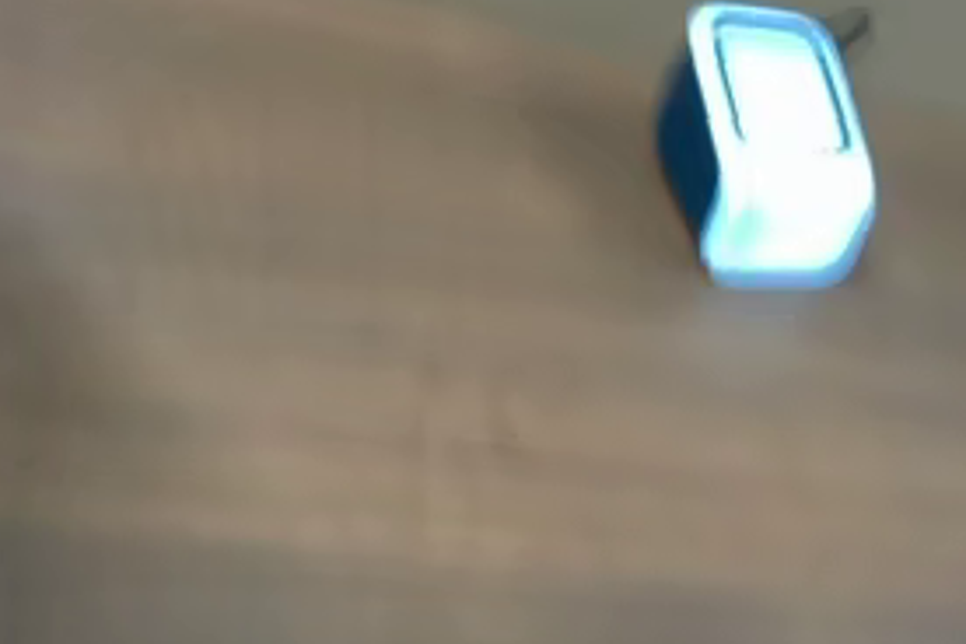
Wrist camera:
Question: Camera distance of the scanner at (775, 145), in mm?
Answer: 567

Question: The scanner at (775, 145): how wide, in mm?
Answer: 110

